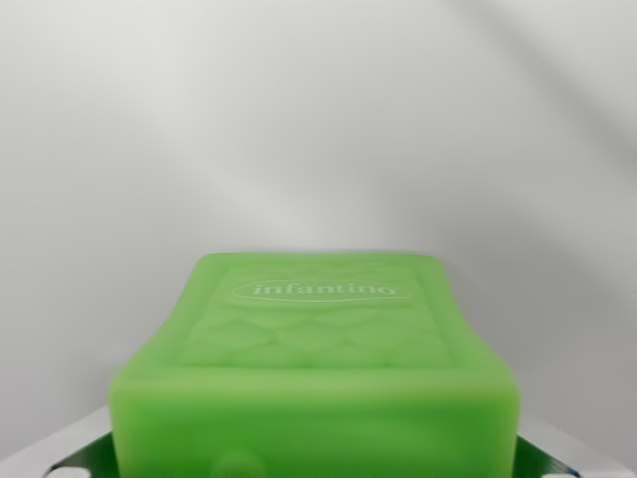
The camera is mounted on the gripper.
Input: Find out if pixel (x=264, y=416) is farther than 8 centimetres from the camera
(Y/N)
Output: N
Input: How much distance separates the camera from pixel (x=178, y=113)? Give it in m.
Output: 0.104 metres
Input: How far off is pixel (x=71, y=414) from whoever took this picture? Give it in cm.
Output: 12.3 centimetres
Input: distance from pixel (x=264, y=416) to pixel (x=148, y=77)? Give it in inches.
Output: 2.8 inches
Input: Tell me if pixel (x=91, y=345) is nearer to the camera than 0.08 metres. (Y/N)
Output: N
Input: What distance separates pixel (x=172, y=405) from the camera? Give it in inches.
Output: 2.6 inches
